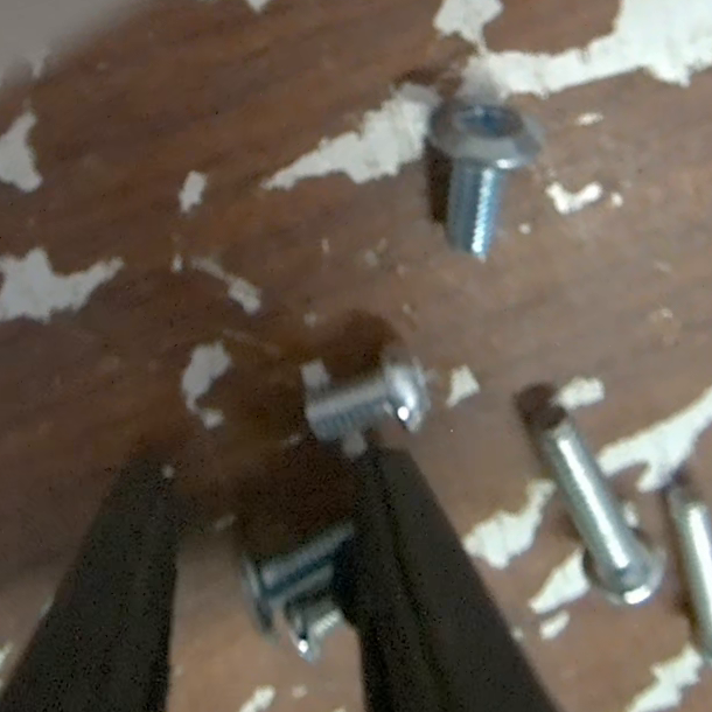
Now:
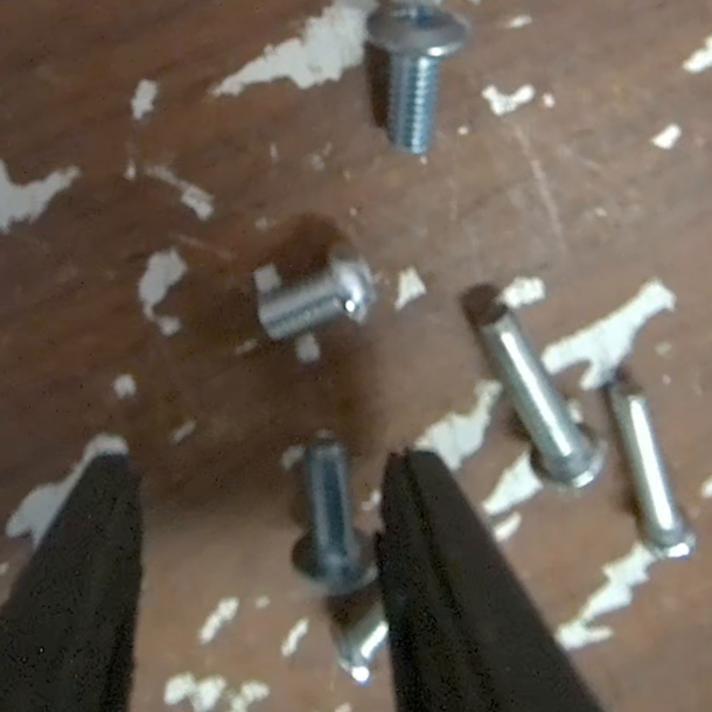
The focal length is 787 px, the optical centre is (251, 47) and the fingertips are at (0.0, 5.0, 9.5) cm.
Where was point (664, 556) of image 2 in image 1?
out of view
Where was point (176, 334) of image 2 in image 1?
[219, 427]
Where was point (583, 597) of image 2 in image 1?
[630, 696]
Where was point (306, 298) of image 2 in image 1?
[355, 399]
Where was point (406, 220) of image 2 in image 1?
[461, 317]
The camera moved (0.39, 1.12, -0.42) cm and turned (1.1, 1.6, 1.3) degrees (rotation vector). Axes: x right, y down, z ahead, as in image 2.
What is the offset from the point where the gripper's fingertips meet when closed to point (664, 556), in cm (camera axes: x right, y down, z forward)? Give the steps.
In image 1: out of view, so can't triangulate
Estimated depth ≈ 10.4 cm
Right of the camera ≈ 5.5 cm
Down from the camera ≈ 6.3 cm
Offset = (right, down, depth) − fingertips = (5.5, 6.3, 10.4) − (0.0, 5.0, 9.5) = (5.5, 1.3, 0.9) cm
Is that point where the fingertips would close? no
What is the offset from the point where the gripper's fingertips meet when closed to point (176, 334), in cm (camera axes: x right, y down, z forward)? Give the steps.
In image 1: (219, 427)
Lens distortion: small
Without the rotation = (219, 427) rotated by (-1.1, -1.6, -1.3) degrees = (205, 447)
Parallax in y = 447 − 334 = 113 px
Pixels from centre = 447 − 47 = 400 px
Depth = (focal length × move down − pixels from centre × move ahead) ÷ parallax = (787 × 1.12 − 400 × (-0.42)) ÷ 113 = (881.44 − (-168)) ÷ 113 = 1049.44 ÷ 113 = 9.3 cm
Right of the camera ≈ -0.9 cm
Down from the camera ≈ 3.2 cm
Offset = (right, down, depth) − fingertips = (-0.9, 3.2, 9.3) − (0.0, 5.0, 9.5) = (-0.9, -1.8, -0.2) cm
Is that point where the fingertips would close? maybe
